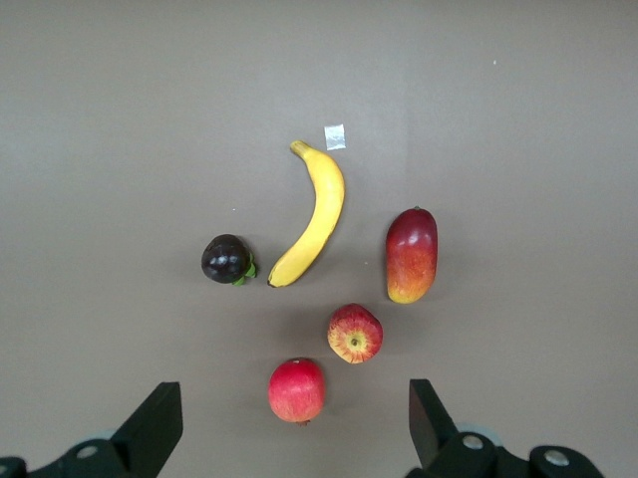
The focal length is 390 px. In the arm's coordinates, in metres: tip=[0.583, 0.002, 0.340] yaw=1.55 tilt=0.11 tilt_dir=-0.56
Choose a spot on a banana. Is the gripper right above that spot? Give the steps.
Banana: pixel (326, 176)
Going straight down, the gripper lands at: (329, 241)
Gap right in the image: about -0.002 m
Gap up in the image: about 0.084 m
Image right, in the arm's axes = (cos(yaw), sin(yaw)) = (cos(1.55), sin(1.55)) = (0.021, 1.000)
Image up, in the arm's axes = (-sin(yaw), cos(yaw)) = (-1.000, 0.021)
Move = gap right * image right + gap up * image up = -0.002 * (0.021, 1.000) + 0.084 * (-1.000, 0.021) = (-0.084, 0.000) m
Goal = tip + move = (0.583, 0.002) + (-0.084, 0.000) = (0.499, 0.002) m
Length of the move = sqrt((-0.084)^2 + 0.000^2) = 0.084 m
Lined up (within 0.02 m)? 0.084 >= 0.02, so no
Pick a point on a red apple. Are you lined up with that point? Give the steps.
Red apple: pixel (355, 333)
Going straight down, the gripper lands at: (329, 241)
Gap right in the image: about 0.032 m
Gap up in the image: about -0.104 m
Image right, in the arm's axes = (cos(yaw), sin(yaw)) = (cos(1.55), sin(1.55)) = (0.021, 1.000)
Image up, in the arm's axes = (-sin(yaw), cos(yaw)) = (-1.000, 0.021)
Move = gap right * image right + gap up * image up = 0.032 * (0.021, 1.000) + (-0.104) * (-1.000, 0.021) = (0.105, 0.030) m
Goal = tip + move = (0.583, 0.002) + (0.105, 0.030) = (0.688, 0.032) m
Length of the move = sqrt(0.105^2 + 0.030^2) = 0.109 m
Lined up (within 0.02 m)? 0.109 >= 0.02, so no
